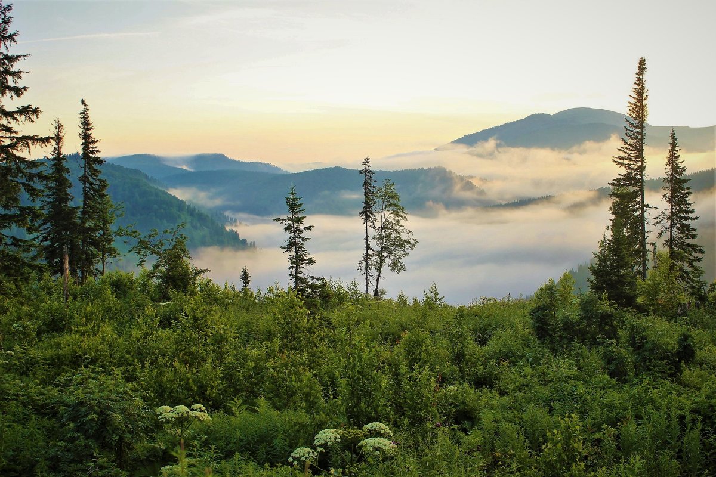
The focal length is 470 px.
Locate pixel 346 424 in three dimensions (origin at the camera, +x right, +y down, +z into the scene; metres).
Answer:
(-0.22, 3.59, 9.01)

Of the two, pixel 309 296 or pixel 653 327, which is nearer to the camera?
pixel 653 327

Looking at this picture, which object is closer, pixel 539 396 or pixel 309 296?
pixel 539 396

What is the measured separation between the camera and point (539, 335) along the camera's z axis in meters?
17.3

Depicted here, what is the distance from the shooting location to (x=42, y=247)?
111 ft

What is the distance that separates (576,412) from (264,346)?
791cm

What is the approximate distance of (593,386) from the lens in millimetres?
12523

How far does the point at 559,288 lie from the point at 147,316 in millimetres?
20584

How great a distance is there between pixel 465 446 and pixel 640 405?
492 cm

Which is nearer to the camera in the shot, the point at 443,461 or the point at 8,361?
the point at 443,461

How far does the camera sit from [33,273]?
2070cm

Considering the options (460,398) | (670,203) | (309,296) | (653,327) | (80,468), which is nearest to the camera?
(80,468)

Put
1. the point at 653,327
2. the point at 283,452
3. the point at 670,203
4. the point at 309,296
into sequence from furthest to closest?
the point at 670,203, the point at 309,296, the point at 653,327, the point at 283,452

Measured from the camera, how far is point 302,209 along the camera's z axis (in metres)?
25.4

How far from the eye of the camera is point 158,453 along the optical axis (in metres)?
8.70

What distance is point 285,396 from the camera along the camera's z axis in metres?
10.9

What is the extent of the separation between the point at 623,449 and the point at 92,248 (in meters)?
44.2

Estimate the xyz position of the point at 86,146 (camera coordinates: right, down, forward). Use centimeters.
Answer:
(-2134, -726, 3675)

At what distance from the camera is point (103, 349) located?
1452 cm

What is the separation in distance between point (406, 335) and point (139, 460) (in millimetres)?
7546

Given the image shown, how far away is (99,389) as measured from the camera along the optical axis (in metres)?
8.20

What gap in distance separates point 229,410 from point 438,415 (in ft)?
16.4

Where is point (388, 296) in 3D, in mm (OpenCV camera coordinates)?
(2424, 4632, 37562)
